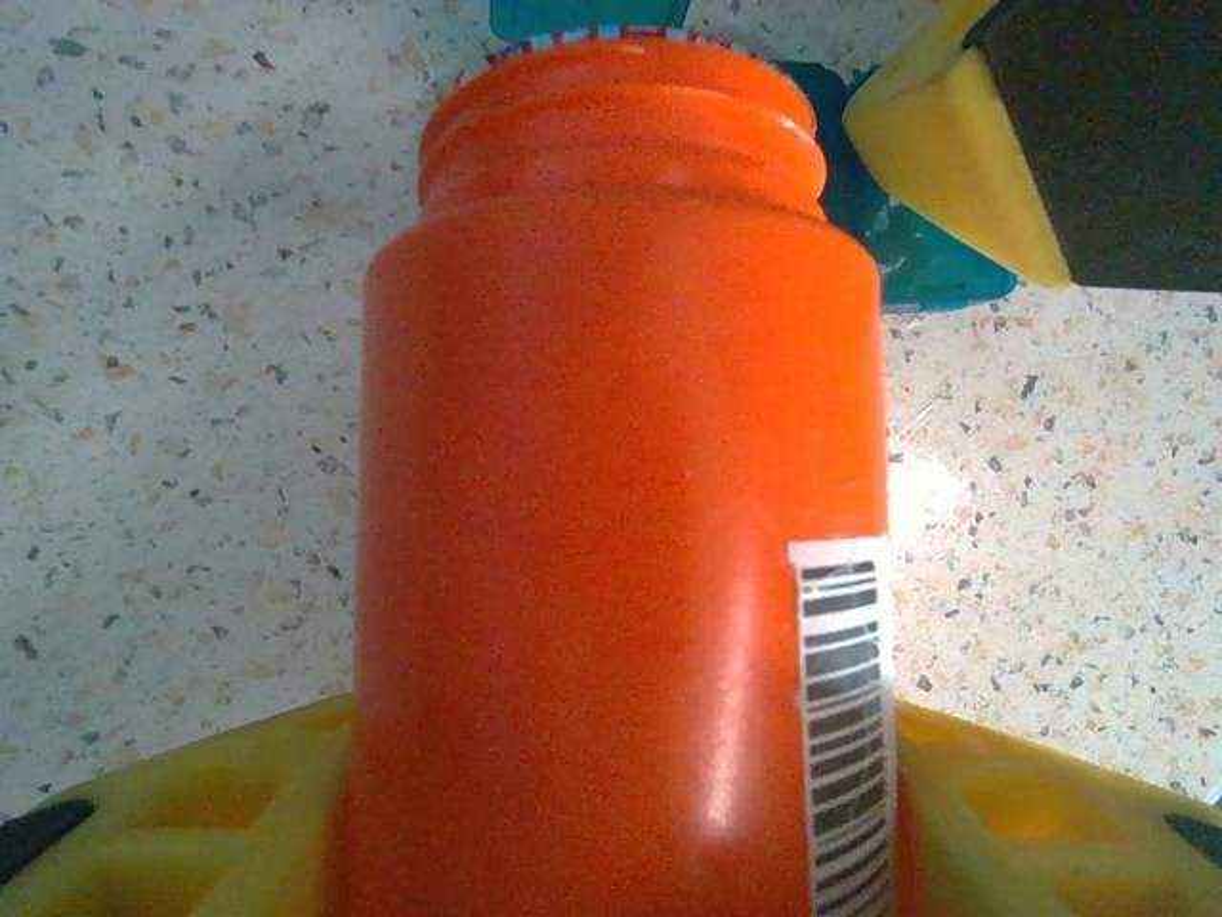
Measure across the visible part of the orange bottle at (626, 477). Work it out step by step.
Actual size: about 4.5 cm
Edge pixels: (363, 477), (886, 477)
Size in pixels = 886 - 363 = 523 px
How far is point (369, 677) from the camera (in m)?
0.061
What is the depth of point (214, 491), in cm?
12.4
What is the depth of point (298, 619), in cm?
12.7
